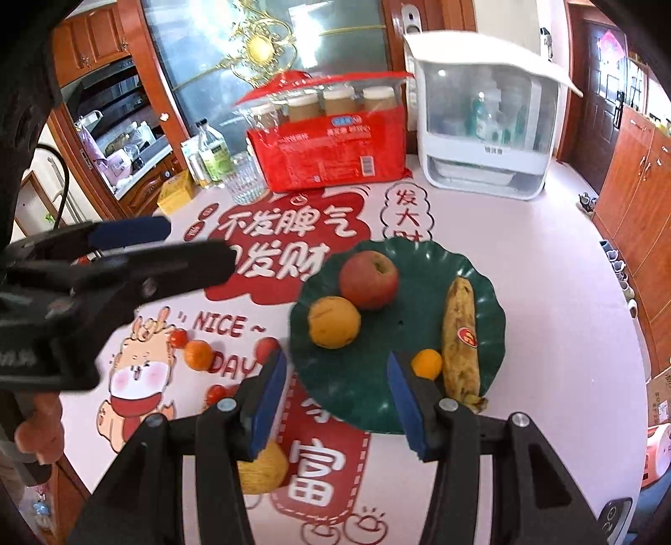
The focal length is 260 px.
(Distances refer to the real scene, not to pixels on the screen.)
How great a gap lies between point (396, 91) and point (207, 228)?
455 mm

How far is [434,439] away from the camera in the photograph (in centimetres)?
6.3

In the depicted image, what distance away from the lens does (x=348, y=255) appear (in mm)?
327

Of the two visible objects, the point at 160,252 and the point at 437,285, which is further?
the point at 437,285

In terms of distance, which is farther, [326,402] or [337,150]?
[337,150]

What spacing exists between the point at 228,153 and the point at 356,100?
376 mm

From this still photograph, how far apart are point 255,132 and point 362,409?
465mm

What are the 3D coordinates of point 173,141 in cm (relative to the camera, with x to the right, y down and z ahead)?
(-50.6, -45.5, 57.9)

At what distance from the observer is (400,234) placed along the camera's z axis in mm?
371

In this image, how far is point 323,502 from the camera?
18.1 cm

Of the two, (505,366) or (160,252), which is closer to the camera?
(160,252)

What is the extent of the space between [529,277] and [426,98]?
0.307 metres

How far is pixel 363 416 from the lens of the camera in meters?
0.212

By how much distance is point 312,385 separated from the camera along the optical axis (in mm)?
235

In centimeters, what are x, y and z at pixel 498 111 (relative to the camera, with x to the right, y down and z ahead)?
(25.9, -28.5, 27.5)

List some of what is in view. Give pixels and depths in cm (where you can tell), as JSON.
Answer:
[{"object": "spotted banana", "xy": [461, 336], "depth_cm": 22.1}, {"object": "yellow-orange citrus", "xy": [334, 322], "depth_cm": 24.3}, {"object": "dark green plate", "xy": [403, 302], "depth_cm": 29.1}, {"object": "rough yellow fruit", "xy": [262, 468], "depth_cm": 16.9}, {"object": "glass", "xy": [245, 180]}, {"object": "small mandarin", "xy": [427, 364], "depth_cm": 21.9}]

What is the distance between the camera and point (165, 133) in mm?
555

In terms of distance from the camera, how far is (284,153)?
1.367ft
